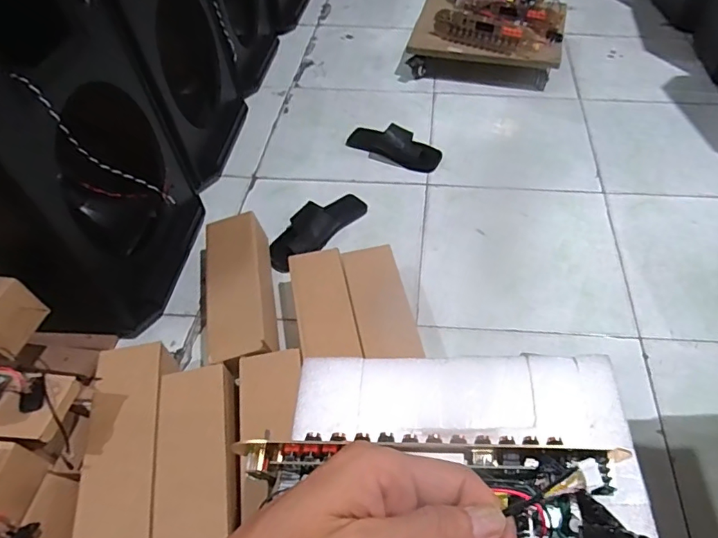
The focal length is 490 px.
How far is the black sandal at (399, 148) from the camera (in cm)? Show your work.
Edges: (355, 129), (441, 161)
Actual span ≈ 21.8 cm
Apparent span = √((441 − 355)² + (161 − 129)²) = 92 px
Depth = focal length × actual span ÷ apparent span = 490 × 21.8 ÷ 92 = 116.1 cm
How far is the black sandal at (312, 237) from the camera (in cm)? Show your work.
Edges: (271, 266), (358, 197)
Actual span ≈ 22.7 cm
Apparent span = √((358 − 271)² + (266 − 197)²) = 111 px
Depth = focal length × actual span ÷ apparent span = 490 × 22.7 ÷ 111 = 100.2 cm
